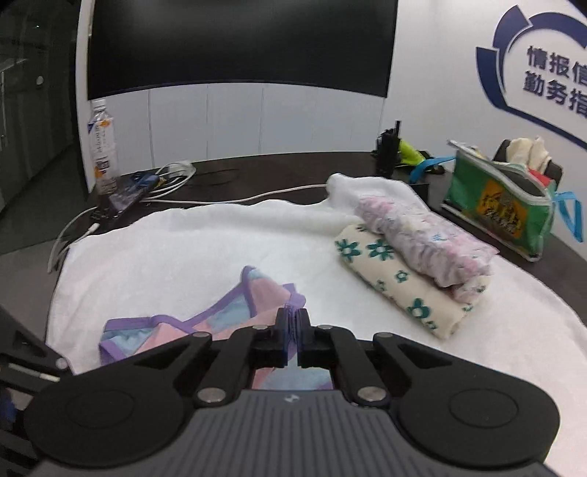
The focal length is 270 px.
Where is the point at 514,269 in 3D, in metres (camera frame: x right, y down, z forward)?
(0.392, 0.037, 0.367)

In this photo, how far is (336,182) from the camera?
455 millimetres

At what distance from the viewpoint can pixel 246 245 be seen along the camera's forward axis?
0.38 meters

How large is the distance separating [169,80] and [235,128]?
2.017 feet

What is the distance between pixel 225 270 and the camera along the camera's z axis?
330 mm

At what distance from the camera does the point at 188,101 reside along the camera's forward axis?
1568mm

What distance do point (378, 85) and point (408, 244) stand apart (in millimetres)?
2458

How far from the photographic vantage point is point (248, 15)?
4.436 ft

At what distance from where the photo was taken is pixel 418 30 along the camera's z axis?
5.984 ft

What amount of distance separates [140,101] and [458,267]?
1933 millimetres

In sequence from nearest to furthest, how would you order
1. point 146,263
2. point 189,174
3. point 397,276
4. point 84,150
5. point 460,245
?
point 460,245 < point 397,276 < point 146,263 < point 189,174 < point 84,150

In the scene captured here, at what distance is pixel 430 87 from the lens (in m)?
2.13

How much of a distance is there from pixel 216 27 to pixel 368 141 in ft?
5.61

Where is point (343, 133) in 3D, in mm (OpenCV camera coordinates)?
(451, -1022, 2257)

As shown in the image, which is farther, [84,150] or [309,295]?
[84,150]

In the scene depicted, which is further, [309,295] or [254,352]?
[309,295]

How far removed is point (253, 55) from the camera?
155.7 cm

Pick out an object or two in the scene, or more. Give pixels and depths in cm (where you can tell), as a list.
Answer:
- garment (228, 319): 23.2 cm
- pink floral roll (422, 238): 26.5 cm
- water bottle (102, 147)
- green bag (499, 205): 45.3 cm
